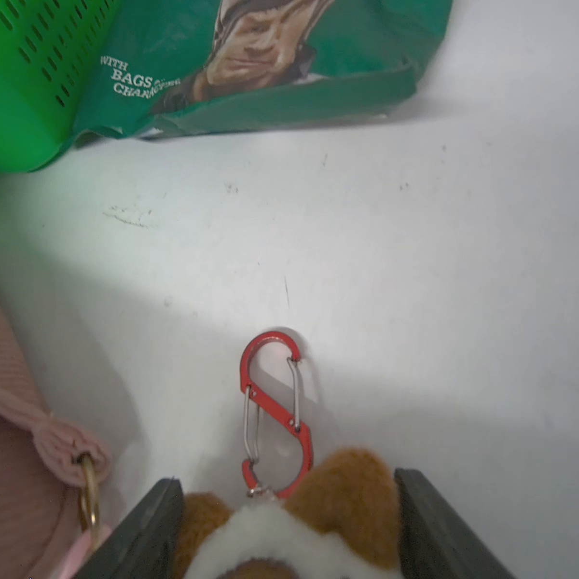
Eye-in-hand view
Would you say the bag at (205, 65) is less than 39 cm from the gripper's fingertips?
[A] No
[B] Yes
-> B
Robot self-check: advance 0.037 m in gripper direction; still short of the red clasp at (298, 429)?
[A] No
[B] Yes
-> A
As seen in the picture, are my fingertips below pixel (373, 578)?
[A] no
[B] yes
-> A
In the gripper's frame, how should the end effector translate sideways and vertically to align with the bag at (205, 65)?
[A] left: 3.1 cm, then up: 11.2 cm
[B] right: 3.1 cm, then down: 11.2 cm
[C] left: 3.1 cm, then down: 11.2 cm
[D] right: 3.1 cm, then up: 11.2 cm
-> A
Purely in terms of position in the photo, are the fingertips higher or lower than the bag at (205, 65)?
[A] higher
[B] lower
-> B
